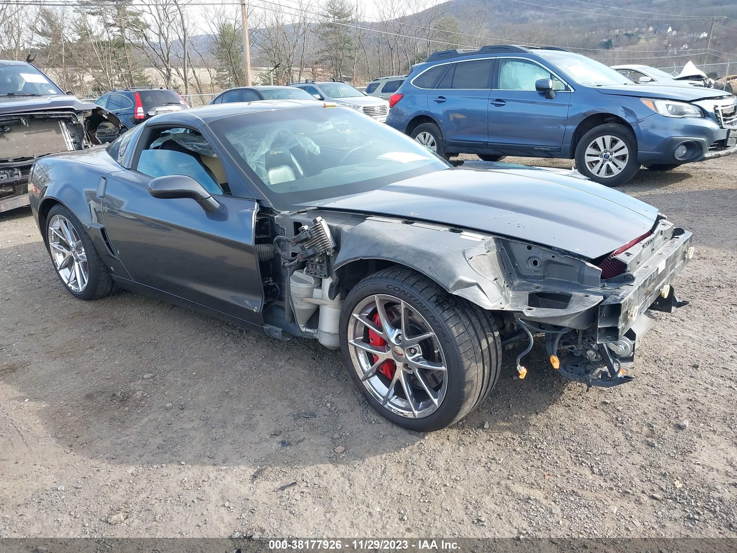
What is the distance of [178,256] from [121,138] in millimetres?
1524

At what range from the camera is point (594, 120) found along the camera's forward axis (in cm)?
746

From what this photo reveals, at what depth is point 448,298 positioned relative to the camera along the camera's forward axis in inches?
98.0

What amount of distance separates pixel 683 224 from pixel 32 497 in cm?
597

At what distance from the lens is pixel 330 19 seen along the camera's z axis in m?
43.2

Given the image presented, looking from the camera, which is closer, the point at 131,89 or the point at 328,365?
the point at 328,365

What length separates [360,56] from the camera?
4550 cm

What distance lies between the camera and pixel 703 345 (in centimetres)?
333

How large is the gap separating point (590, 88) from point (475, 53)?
2.10 metres

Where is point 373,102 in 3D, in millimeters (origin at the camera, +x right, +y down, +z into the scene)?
(126, -4375, 13789)

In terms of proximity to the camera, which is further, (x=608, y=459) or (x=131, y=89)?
(x=131, y=89)

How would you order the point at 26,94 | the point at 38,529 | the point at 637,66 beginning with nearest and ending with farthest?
the point at 38,529
the point at 26,94
the point at 637,66

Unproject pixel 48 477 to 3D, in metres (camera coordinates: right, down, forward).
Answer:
(-1.51, 0.95, 2.58)

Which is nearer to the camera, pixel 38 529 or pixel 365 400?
pixel 38 529

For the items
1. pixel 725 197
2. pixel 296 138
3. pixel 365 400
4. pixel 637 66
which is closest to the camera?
pixel 365 400

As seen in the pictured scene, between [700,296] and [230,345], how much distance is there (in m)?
3.39

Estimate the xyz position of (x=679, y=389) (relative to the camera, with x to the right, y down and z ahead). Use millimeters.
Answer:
(1647, 600, 2910)

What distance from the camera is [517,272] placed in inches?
98.0

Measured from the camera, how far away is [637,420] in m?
2.69

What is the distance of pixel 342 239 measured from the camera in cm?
279

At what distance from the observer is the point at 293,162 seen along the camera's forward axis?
3.39 m

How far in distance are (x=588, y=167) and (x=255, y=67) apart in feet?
128

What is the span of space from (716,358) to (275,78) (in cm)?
3828
